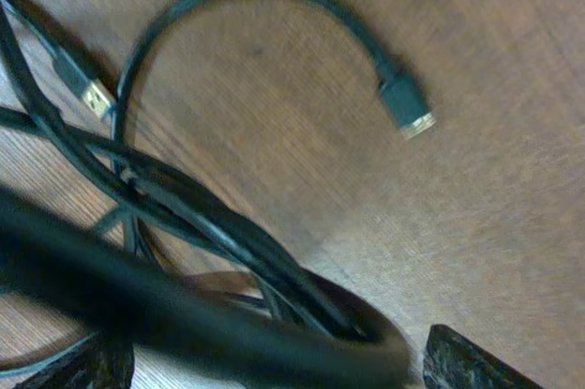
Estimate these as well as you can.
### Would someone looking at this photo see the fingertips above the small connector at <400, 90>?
no

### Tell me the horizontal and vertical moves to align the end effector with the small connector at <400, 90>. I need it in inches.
right 2.0 / up 1.6

